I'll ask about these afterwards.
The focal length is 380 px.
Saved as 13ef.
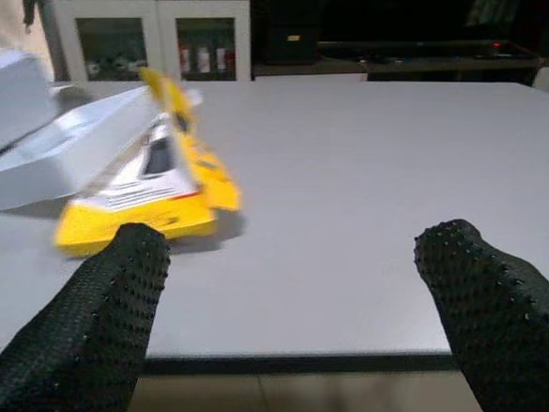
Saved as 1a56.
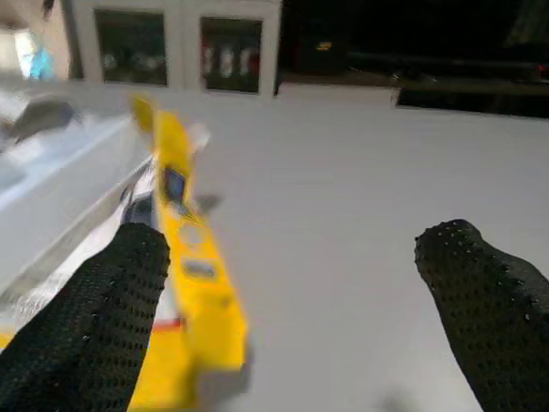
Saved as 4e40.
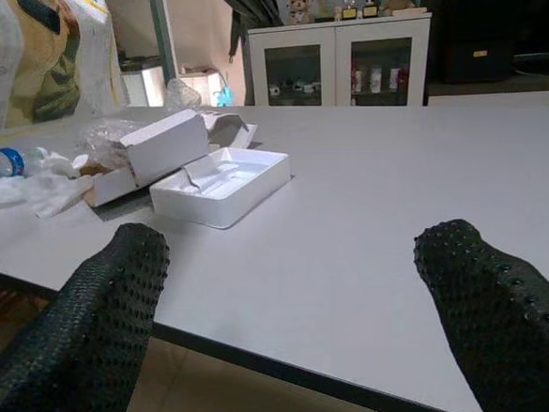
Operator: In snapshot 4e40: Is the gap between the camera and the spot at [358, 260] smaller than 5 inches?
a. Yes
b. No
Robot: b.
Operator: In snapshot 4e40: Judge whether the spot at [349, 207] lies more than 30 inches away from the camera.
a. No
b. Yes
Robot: a.
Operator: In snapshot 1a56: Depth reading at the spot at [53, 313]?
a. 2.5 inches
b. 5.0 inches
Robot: a.
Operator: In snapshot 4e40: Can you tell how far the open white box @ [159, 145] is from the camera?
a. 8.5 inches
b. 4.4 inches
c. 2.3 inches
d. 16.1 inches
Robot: d.
